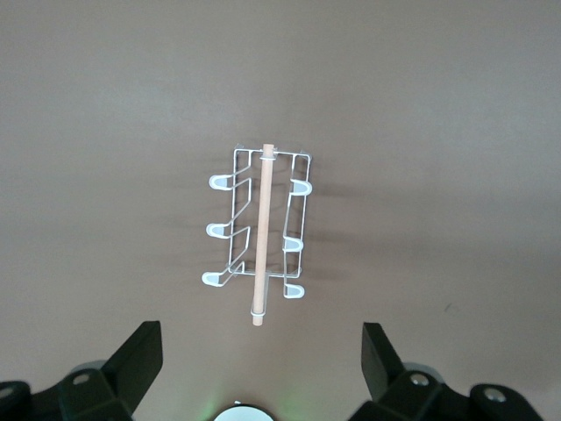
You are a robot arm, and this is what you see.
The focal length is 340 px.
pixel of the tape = no tape in this image
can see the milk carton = nope
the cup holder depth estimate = 446 mm
